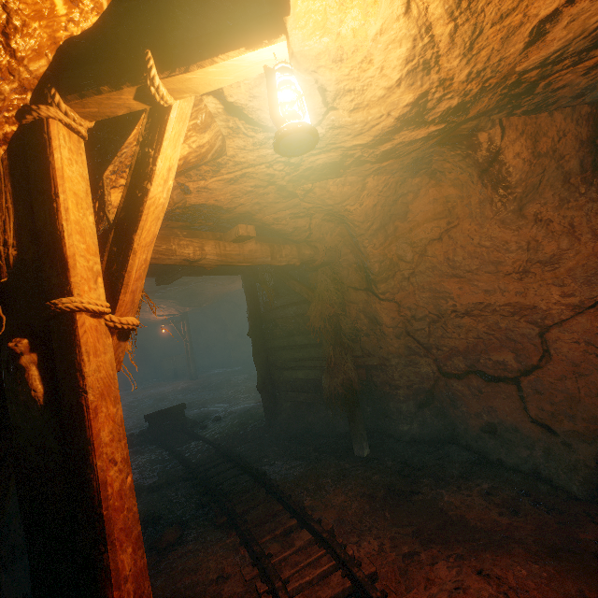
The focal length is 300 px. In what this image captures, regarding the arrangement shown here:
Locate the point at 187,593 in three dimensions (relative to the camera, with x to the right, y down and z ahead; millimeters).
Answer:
(-1171, 3093, 3137)

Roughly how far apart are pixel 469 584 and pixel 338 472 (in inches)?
102

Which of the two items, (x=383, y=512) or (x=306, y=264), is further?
(x=306, y=264)

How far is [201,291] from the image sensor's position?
14367 mm

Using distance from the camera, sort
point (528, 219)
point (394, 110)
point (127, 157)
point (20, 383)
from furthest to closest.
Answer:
point (528, 219)
point (394, 110)
point (127, 157)
point (20, 383)

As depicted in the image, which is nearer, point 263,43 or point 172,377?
point 263,43

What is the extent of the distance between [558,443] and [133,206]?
536 centimetres

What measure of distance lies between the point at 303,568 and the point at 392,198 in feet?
16.3

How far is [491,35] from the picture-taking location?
85.4 inches

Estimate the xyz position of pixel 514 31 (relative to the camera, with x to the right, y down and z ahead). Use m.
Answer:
(1.58, -1.97, 2.20)

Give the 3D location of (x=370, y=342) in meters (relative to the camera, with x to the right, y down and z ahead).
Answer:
(1.42, 0.86, 5.94)

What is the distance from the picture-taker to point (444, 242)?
470 cm

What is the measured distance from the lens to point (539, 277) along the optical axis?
3.92 meters

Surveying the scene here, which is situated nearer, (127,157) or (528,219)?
(127,157)

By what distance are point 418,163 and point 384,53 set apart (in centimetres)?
235

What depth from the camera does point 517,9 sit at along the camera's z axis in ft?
6.62

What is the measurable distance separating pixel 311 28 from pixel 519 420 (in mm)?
5253

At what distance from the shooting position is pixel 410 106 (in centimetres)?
273

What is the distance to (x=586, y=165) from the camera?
3.59m

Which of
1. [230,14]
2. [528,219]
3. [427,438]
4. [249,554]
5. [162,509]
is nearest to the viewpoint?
[230,14]

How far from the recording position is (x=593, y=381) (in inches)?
143

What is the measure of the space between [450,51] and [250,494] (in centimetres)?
599

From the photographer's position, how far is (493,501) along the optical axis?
3.83m
